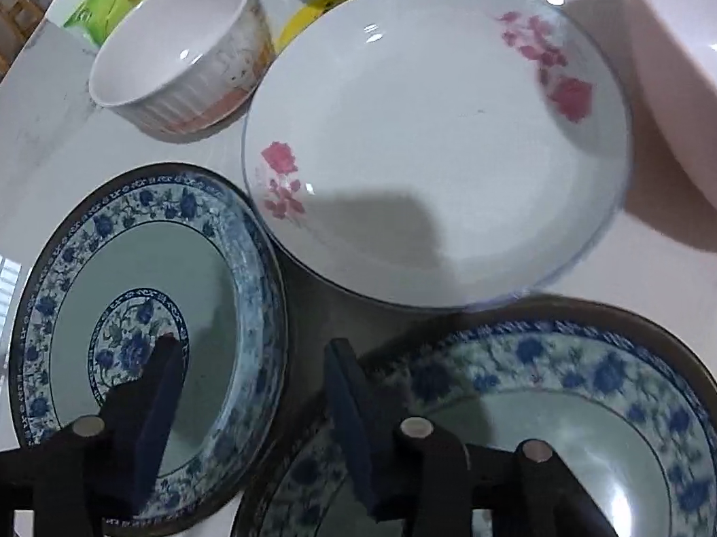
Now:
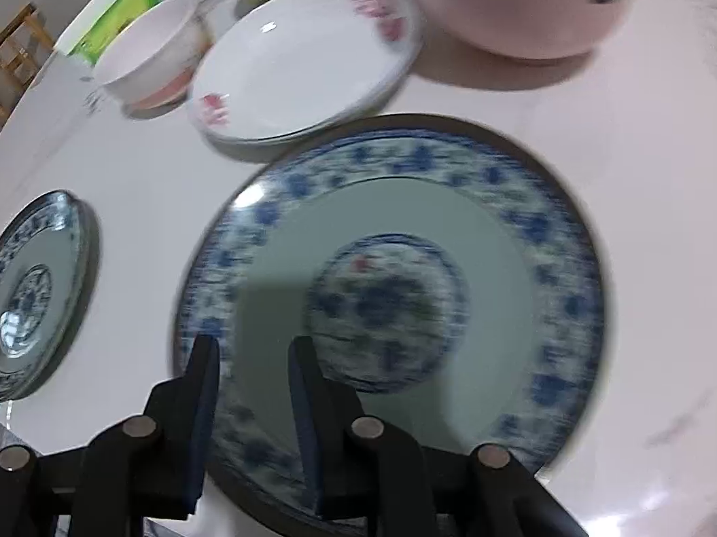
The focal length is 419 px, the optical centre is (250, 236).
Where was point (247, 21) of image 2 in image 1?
[331, 21]
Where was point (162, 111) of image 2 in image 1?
[199, 135]
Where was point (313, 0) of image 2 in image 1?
[436, 3]
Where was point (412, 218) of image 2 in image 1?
[572, 456]
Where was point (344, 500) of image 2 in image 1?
on the gripper
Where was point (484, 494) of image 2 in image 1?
on the gripper
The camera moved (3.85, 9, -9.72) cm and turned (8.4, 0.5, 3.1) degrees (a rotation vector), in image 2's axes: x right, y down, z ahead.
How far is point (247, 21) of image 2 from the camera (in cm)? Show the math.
Match in image 1: (331, 21)
Lens distortion: too large to triangulate
Depth by eye ≈ 30.9 cm
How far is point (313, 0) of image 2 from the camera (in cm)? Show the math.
Match in image 1: (436, 3)
Lens distortion: too large to triangulate
Depth by eye ≈ 29.2 cm
